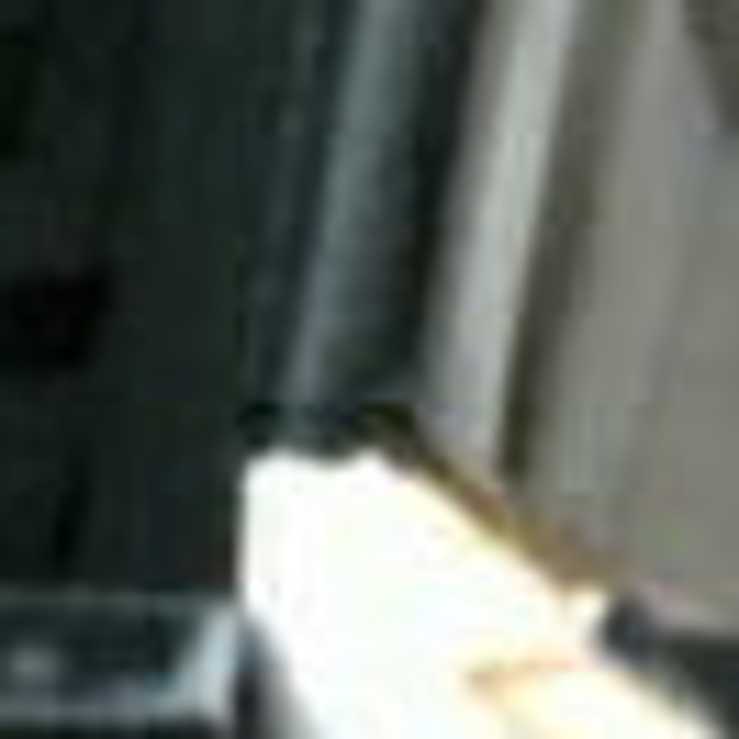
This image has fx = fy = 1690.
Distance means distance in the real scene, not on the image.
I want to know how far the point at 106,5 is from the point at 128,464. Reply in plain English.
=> The straight-line distance between the point at 106,5 and the point at 128,464 is 16.8 cm.
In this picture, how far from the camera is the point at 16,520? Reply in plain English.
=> The depth of the point at 16,520 is 44.7 cm.
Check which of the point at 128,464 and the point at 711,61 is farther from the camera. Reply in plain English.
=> For the point at 128,464 versus the point at 711,61, the deeper object is the point at 128,464.
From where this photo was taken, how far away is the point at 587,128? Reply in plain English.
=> The point at 587,128 is at a depth of 22.8 cm.
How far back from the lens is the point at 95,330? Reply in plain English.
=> From the viewpoint of this photo, the point at 95,330 is 43.4 cm away.
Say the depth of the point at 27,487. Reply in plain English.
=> From where the picture was taken, the point at 27,487 is about 44.4 cm away.
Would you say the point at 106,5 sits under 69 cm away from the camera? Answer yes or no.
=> Yes.
